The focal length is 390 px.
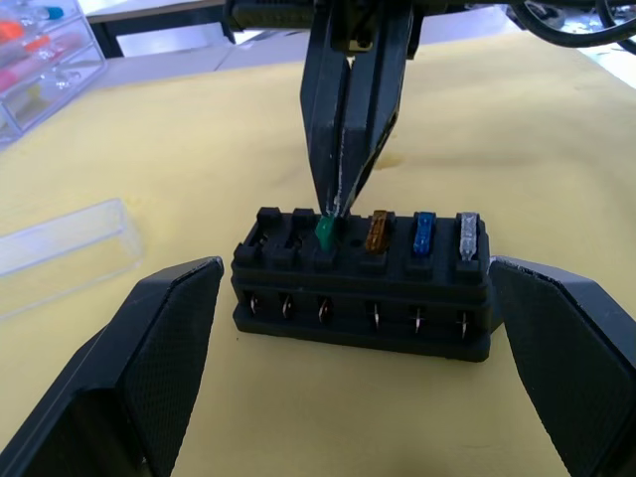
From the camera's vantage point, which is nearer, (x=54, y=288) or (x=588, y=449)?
(x=588, y=449)

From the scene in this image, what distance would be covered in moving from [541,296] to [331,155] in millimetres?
68

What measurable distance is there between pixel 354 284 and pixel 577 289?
0.070 meters

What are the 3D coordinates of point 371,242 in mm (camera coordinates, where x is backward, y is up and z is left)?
(-135, -2, -19)

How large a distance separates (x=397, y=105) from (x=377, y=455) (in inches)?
4.15

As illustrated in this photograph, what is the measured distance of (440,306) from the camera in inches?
4.95

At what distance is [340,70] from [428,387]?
0.105 m

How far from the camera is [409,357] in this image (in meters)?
0.136

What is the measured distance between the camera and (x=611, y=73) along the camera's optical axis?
29.6 centimetres

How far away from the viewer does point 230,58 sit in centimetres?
53.6

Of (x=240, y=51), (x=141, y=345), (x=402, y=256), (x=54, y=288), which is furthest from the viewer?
(x=240, y=51)

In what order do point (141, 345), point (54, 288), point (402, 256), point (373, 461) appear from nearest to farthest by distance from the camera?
point (141, 345), point (373, 461), point (402, 256), point (54, 288)

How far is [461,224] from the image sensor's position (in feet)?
0.443

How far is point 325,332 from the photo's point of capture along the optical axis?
14.1cm

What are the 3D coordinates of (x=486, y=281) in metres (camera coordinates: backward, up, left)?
(-0.121, -0.014, -0.054)

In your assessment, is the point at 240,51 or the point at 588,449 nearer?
the point at 588,449

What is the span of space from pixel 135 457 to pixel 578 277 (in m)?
0.088

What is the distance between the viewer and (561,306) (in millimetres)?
71

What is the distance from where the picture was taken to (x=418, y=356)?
0.136 metres

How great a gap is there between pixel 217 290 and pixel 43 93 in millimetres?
513

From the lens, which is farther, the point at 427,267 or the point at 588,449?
the point at 427,267

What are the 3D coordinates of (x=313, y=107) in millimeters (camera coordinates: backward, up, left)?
(-118, 39, 0)

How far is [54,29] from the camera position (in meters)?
0.508
